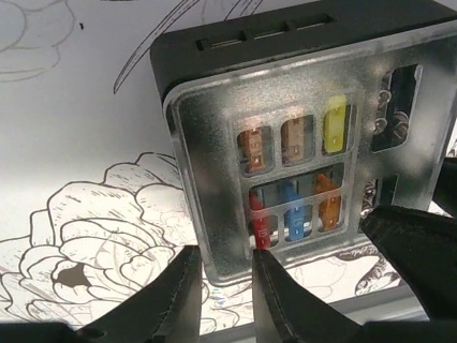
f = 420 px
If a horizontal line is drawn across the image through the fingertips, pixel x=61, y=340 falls below it.
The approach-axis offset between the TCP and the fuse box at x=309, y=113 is 1.2 centimeters.
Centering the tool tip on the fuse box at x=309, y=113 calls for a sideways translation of 2.8 centimeters right.
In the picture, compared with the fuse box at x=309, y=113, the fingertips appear lower.
